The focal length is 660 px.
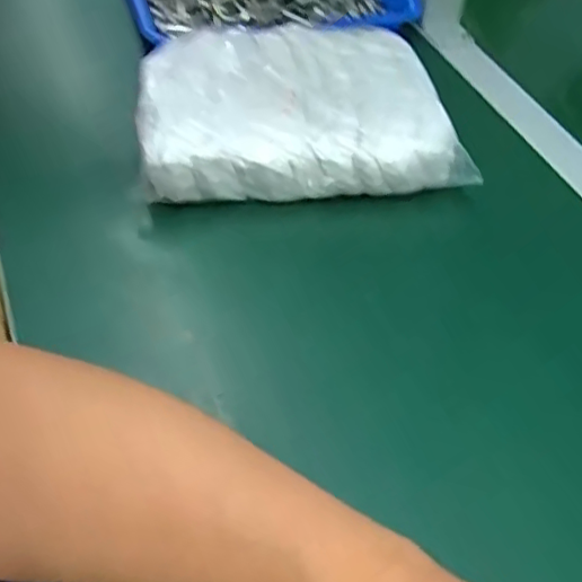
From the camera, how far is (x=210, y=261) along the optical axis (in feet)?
1.525

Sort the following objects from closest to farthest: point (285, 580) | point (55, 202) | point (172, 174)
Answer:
1. point (285, 580)
2. point (172, 174)
3. point (55, 202)

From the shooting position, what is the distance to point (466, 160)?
1.495ft

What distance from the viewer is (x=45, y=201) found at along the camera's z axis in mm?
492

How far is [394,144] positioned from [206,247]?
0.146 meters

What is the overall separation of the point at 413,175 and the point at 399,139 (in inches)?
1.03

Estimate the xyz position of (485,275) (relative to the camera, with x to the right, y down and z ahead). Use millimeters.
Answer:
(140, -11, 469)

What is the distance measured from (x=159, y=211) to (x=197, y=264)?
45mm

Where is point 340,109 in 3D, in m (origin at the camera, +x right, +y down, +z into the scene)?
(0.034, -0.126, 0.462)

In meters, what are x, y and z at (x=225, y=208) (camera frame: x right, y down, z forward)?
(-0.045, -0.057, 0.462)

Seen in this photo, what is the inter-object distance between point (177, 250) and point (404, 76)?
21.1 centimetres

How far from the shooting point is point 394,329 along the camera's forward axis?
46.9cm

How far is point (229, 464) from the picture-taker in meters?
0.265

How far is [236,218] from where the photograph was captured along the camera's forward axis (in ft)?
1.518

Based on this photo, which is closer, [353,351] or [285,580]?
[285,580]

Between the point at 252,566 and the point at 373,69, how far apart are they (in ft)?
1.217

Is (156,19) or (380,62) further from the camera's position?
(156,19)

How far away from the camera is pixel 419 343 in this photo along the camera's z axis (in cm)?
47.0

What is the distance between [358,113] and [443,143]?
0.206ft

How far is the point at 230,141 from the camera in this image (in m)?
0.451

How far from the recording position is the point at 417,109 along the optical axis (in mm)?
464

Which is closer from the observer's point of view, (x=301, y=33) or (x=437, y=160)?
(x=437, y=160)

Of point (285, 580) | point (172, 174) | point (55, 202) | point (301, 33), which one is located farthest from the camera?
point (301, 33)
